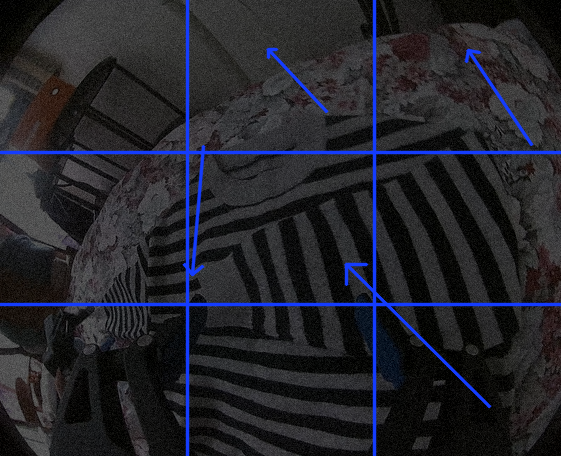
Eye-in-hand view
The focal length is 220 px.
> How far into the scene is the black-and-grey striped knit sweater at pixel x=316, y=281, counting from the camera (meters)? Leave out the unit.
0.164
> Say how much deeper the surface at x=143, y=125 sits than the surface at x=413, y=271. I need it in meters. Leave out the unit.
0.538
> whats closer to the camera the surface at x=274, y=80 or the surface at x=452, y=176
surface at x=452, y=176
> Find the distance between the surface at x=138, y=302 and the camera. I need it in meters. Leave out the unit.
0.287
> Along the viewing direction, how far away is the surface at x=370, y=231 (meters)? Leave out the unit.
0.154
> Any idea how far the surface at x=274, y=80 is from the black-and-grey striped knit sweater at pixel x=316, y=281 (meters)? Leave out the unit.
0.272
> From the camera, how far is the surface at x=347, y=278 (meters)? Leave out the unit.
0.154
